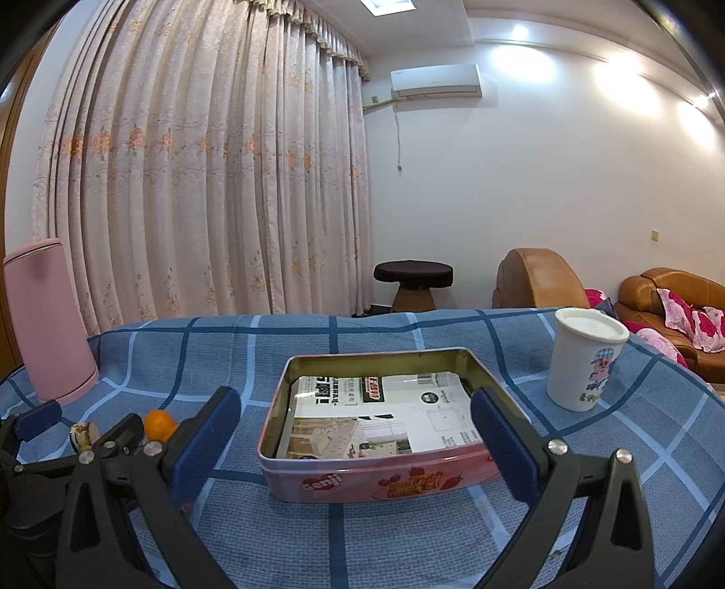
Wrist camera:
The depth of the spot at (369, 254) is 2.54 m.
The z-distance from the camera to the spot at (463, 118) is 1.86 m.
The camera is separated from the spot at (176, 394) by 0.28 m.
